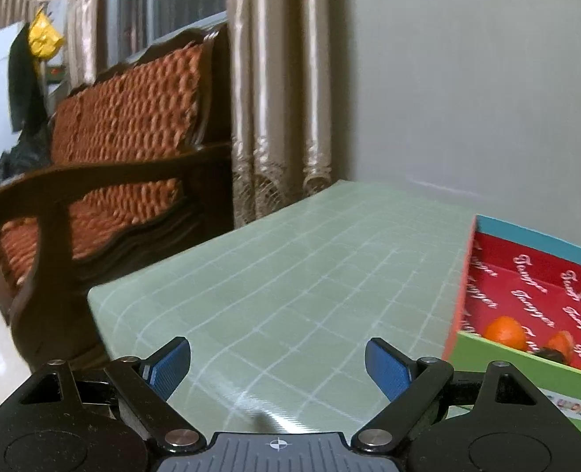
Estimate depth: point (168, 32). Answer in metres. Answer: 1.160 metres
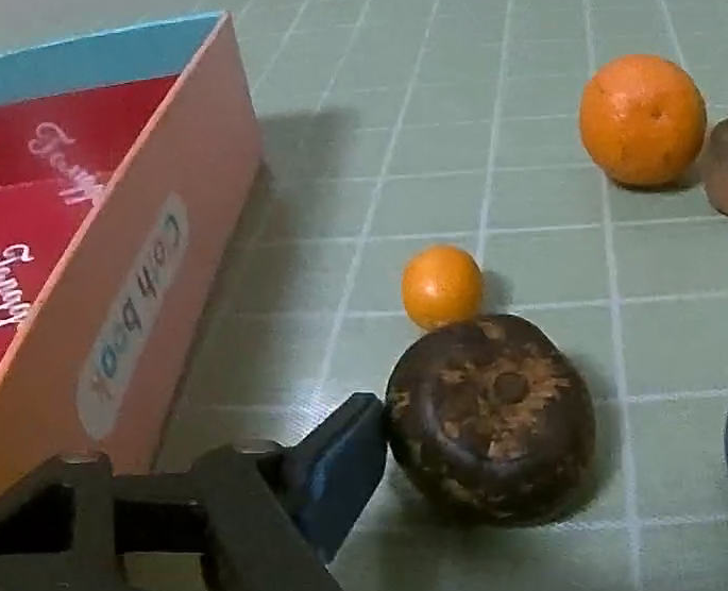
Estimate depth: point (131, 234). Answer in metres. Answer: 0.187 metres
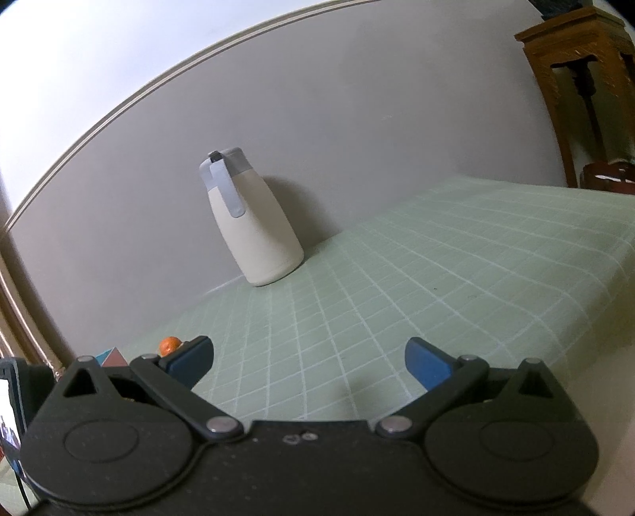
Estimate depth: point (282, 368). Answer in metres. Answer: 0.293 metres
